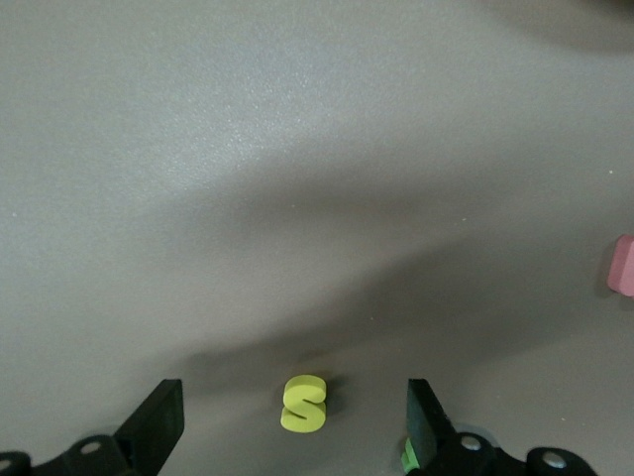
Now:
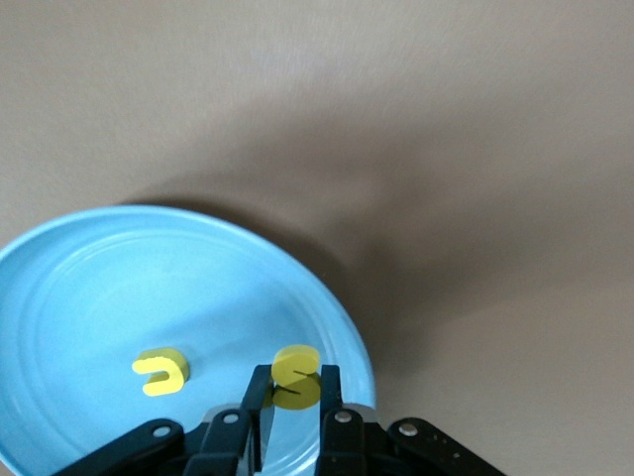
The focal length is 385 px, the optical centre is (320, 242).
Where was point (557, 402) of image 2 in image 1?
out of view
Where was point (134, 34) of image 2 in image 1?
out of view
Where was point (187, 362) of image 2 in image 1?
out of view
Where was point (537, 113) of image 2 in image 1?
[32, 337]
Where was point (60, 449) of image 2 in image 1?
out of view
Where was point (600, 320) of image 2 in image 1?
out of view
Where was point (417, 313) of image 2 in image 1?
out of view
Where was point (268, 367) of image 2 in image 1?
on the gripper
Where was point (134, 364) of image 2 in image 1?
out of view
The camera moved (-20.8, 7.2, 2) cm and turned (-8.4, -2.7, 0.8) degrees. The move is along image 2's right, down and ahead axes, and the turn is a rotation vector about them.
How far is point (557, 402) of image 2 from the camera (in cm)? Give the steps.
Match in image 1: out of view, so can't triangulate
Estimated depth ~ 20.7 cm
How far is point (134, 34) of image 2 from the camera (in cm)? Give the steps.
Match in image 1: out of view, so can't triangulate
Estimated depth ~ 15.0 cm
